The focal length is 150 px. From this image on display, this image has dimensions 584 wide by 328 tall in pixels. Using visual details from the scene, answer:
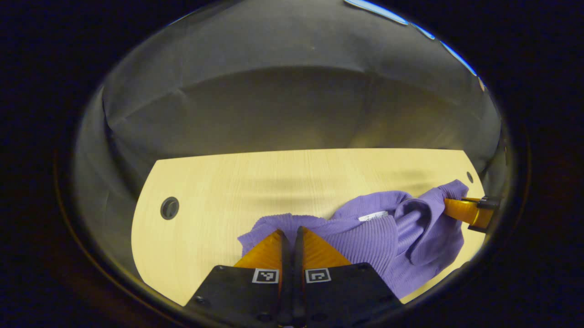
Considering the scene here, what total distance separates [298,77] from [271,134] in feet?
0.475

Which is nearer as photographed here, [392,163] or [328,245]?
[328,245]

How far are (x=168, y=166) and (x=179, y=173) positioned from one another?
70mm

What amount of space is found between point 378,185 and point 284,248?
0.247m

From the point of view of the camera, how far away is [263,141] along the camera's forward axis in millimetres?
311

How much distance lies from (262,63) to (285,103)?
0.093 meters

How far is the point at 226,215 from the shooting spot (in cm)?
22.5

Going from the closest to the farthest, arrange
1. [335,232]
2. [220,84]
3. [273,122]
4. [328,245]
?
[328,245] < [335,232] < [220,84] < [273,122]

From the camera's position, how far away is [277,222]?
0.150 metres

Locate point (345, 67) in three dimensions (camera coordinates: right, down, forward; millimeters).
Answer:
(82, -175, 162)

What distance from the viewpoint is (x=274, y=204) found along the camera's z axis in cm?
24.2

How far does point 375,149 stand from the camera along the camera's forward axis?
12.50 inches

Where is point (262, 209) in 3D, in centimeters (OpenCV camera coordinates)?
(-5.1, 8.2, 23.5)

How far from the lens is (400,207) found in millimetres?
176

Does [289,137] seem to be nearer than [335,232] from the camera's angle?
No

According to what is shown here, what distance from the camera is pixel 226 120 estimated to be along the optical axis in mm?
266

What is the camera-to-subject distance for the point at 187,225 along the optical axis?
0.203 metres

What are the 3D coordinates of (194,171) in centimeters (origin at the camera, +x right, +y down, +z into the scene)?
(-23.2, 1.1, 29.2)

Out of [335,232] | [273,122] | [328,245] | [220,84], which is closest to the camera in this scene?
[328,245]

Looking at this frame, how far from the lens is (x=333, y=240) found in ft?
0.434

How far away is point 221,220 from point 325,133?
277 mm

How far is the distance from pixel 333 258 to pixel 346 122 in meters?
0.258
